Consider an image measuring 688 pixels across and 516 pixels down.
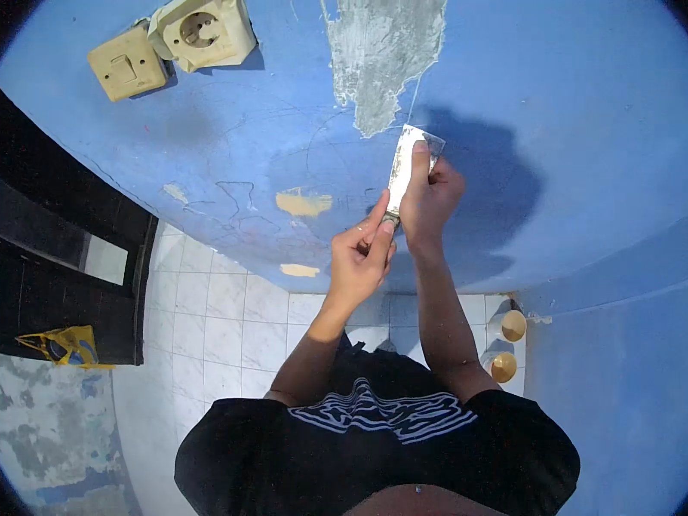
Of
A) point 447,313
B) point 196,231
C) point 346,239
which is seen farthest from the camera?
point 196,231

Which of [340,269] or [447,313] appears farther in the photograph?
[447,313]

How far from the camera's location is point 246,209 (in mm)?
499

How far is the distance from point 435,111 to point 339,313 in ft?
0.888

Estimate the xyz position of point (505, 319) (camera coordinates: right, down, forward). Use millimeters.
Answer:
(960, 365, 1330)

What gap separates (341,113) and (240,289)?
1659 millimetres

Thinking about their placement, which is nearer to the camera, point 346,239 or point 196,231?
point 346,239

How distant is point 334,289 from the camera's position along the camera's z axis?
32.9cm

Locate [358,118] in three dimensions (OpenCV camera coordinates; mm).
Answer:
(15, -157, 268)

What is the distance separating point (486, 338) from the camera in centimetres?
144.7

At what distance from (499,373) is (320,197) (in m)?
1.438

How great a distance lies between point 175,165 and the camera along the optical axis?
33.9cm

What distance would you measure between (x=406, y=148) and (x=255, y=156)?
20.2 cm

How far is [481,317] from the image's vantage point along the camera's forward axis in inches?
59.07

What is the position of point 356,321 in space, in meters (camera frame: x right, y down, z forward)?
(0.076, 0.375, 1.532)

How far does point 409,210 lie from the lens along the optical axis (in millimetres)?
284

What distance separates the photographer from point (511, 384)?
4.211ft

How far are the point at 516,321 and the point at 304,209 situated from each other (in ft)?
4.748

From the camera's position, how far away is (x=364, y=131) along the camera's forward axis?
290mm

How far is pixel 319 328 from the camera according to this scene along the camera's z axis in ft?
1.147

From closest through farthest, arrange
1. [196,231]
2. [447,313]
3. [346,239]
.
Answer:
[346,239], [447,313], [196,231]

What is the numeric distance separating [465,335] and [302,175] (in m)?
0.352
